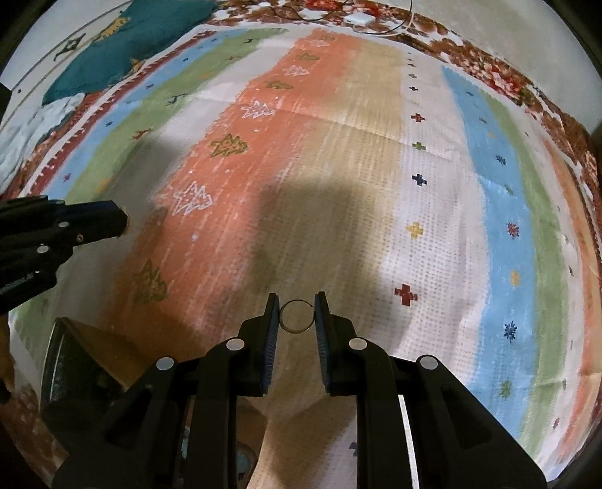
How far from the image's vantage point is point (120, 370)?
126mm

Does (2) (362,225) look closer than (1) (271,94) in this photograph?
Yes

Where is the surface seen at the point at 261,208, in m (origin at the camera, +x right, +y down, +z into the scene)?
(-0.031, -0.031, 0.184)

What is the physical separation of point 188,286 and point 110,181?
0.177 metres

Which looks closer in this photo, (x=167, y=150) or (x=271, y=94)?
(x=167, y=150)

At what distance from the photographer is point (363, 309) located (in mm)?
154

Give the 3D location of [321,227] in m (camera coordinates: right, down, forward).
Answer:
(0.016, -0.015, 0.180)

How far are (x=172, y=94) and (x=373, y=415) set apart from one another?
0.420 m

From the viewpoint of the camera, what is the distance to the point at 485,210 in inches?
7.47

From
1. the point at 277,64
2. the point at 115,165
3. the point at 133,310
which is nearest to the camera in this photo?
the point at 133,310

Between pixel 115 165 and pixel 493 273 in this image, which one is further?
pixel 115 165

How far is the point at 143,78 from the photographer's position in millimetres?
312

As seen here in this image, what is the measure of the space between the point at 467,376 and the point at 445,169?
8.21 inches

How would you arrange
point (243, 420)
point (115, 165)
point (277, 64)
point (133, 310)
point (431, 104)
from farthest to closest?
1. point (277, 64)
2. point (431, 104)
3. point (115, 165)
4. point (133, 310)
5. point (243, 420)

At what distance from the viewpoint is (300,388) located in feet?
0.435

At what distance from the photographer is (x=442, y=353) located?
0.136m

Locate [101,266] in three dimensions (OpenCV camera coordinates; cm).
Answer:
(-18.7, 1.8, 15.7)

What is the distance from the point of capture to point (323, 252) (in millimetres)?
172

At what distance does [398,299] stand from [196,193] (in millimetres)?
189

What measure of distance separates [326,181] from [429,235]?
0.337 feet

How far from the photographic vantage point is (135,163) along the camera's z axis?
204mm

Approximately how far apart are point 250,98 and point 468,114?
1.158 ft

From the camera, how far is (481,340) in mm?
140
